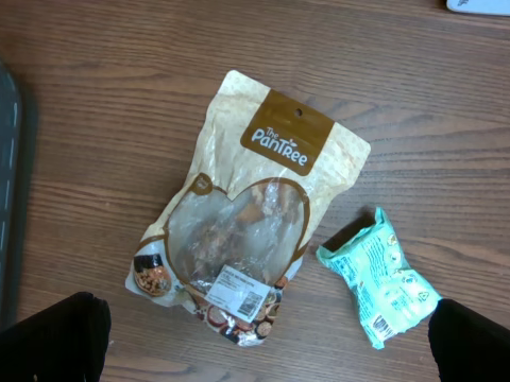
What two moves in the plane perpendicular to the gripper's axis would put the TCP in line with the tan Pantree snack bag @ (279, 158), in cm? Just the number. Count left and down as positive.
[-1.3, 3.6]

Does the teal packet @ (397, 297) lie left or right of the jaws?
right

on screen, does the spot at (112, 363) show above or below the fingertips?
below

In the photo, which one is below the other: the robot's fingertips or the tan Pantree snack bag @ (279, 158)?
the robot's fingertips

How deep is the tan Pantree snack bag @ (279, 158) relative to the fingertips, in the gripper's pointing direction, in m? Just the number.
0.216

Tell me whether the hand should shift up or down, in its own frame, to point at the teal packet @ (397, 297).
down

